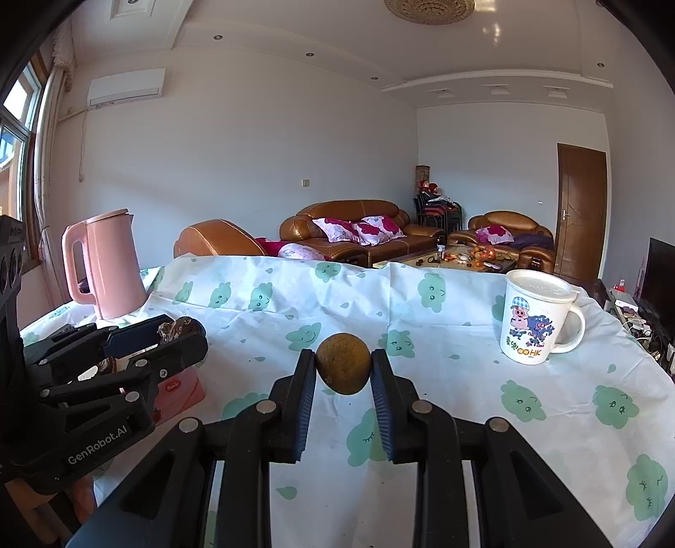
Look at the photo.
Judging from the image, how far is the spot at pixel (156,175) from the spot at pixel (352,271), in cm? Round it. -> 245 cm.
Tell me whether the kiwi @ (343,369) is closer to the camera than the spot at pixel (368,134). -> Yes.
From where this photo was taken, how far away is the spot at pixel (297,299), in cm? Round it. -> 43 cm.
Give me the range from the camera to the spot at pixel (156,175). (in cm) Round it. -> 179 cm.
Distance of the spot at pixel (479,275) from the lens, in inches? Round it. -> 15 in.
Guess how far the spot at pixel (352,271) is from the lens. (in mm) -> 425 mm.
